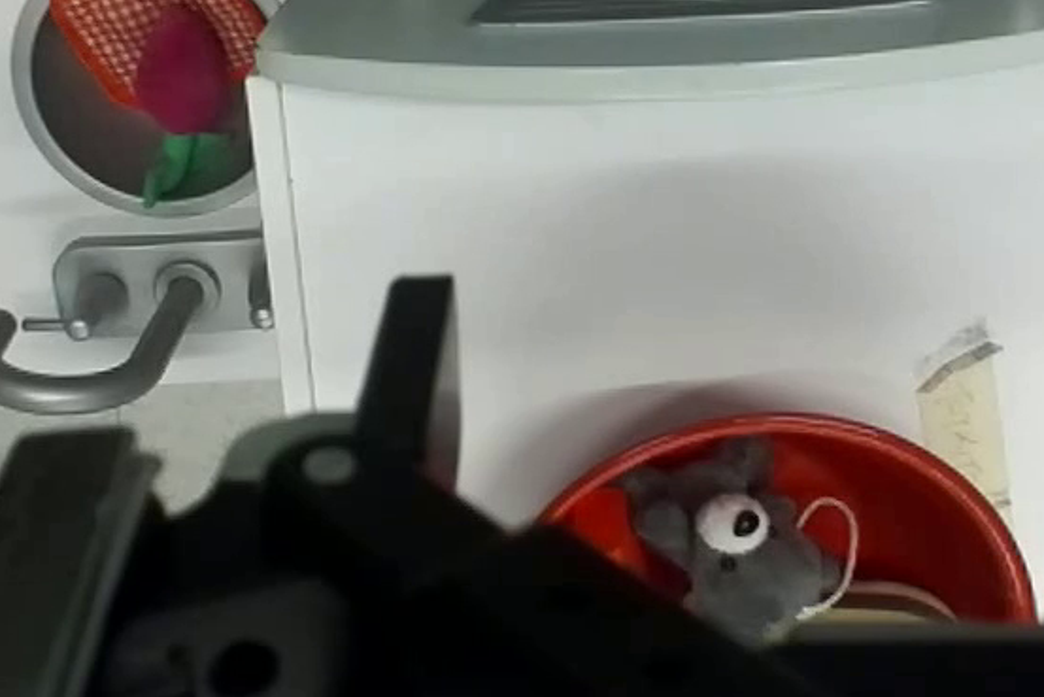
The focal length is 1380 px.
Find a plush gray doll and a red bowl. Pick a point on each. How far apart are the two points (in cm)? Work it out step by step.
Plush gray doll: pixel (714, 524), depth ≈ 38.9 cm
Red bowl: pixel (941, 548), depth ≈ 41.3 cm
Offset across the image ≈ 7.1 cm
Depth offset = 41.3 − 38.9 = 2.4 cm
Total distance = √(offset across the image² + depth offset²) = √(7.1² + 2.4²) = 7.5 cm
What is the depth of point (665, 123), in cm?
40.2
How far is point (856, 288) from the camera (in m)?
0.423
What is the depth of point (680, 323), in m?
0.425
